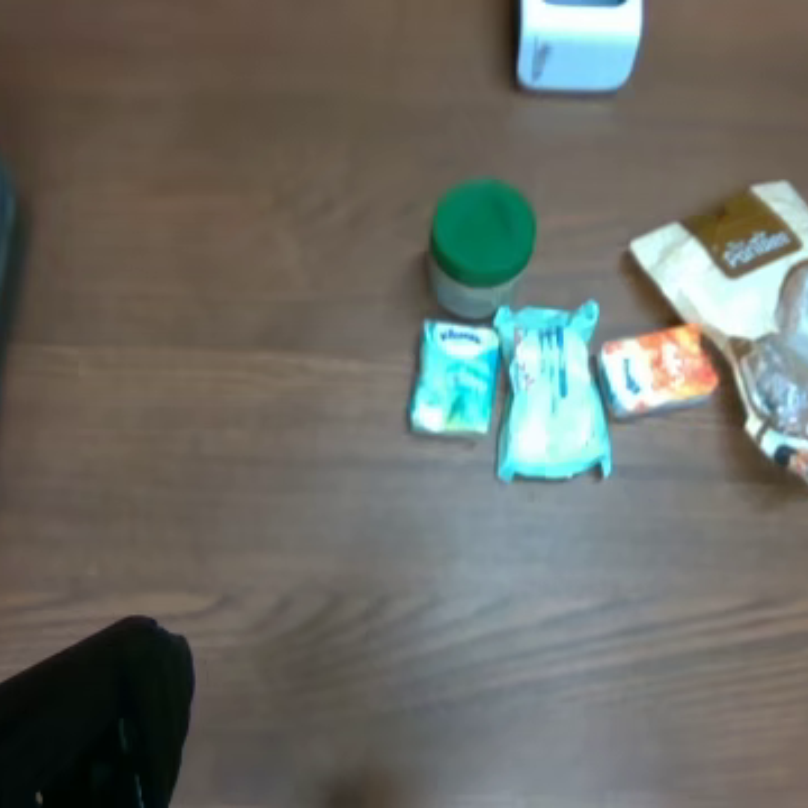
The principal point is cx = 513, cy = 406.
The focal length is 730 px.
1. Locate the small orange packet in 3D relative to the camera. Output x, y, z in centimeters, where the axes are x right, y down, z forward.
(9.9, -2.7, 50.1)
